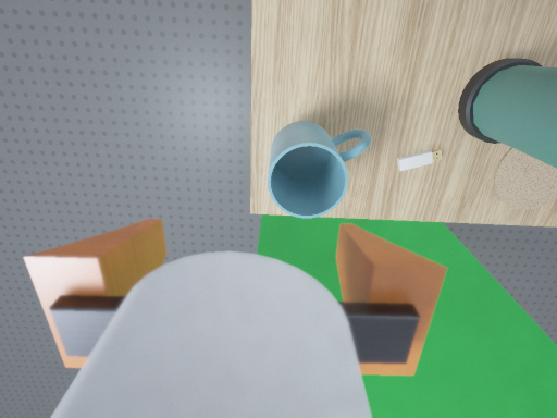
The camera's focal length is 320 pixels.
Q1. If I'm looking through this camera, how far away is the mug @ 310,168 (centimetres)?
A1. 40.7 cm

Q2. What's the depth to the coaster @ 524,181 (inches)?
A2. 16.2 in

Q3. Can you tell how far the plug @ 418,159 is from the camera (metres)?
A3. 0.395 m

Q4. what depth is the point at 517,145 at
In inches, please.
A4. 12.0 in

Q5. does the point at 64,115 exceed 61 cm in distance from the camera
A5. Yep

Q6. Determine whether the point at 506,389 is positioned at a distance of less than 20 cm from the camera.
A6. Nope

